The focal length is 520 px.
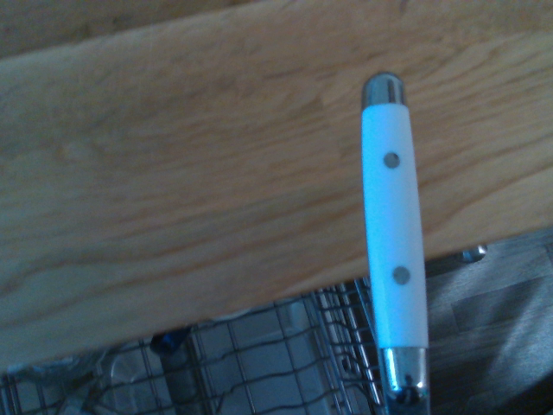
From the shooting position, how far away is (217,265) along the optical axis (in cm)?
24.6

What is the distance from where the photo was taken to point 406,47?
0.266m

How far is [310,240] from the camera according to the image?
0.249m

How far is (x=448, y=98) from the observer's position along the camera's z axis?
0.264m

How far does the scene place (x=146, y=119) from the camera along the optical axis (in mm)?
255

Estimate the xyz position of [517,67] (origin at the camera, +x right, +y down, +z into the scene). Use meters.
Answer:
(0.122, -0.069, 0.269)

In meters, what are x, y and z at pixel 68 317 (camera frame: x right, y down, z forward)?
(-0.095, 0.052, 0.239)

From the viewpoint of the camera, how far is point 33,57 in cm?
25.7

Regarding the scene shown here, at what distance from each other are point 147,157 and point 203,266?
0.059 meters

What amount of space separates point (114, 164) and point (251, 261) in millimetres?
80

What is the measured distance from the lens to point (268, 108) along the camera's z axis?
0.259m

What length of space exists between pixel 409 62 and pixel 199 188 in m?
0.123

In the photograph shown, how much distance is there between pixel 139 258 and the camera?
9.62 inches

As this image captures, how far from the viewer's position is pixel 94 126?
0.253m

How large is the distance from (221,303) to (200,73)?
11.3 centimetres

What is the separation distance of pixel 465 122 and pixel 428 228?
5.8 cm

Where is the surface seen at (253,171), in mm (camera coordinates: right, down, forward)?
(-12, -15, 253)

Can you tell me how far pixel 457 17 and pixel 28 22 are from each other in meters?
0.215
